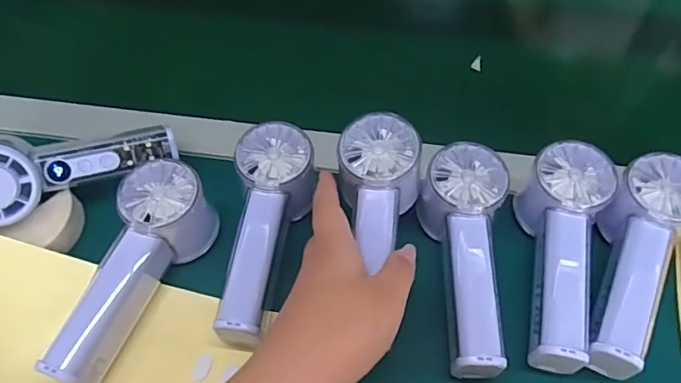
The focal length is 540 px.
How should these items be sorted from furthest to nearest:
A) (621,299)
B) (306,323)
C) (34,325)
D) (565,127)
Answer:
(565,127)
(34,325)
(621,299)
(306,323)

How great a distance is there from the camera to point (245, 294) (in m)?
0.34

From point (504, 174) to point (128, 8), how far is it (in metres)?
1.06

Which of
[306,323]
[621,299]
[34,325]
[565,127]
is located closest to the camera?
[306,323]

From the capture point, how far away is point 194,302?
394mm

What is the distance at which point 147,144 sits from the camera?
0.41 m

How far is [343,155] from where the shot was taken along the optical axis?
35.7 cm

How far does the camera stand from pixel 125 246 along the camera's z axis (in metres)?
0.35

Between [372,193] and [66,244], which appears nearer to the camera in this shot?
[372,193]

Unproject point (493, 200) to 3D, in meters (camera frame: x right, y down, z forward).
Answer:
(0.104, 0.006, 0.365)

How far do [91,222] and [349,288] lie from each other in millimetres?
245

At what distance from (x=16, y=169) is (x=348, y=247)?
0.24 meters

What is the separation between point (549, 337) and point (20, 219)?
36.4 centimetres

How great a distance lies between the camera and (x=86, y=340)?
319 millimetres

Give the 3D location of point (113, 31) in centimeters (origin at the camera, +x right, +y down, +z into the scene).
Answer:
(-52.9, -37.2, 126.1)

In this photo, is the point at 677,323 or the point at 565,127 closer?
the point at 677,323

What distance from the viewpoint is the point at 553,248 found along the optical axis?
35.2 centimetres

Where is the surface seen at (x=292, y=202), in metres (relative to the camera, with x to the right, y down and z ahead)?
(-0.034, 0.008, 0.384)

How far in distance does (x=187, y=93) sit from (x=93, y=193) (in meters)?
1.06

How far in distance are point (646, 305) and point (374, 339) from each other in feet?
0.60

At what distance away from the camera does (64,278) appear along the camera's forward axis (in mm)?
396

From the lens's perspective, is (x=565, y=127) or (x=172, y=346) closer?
(x=172, y=346)

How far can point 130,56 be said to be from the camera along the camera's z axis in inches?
52.76
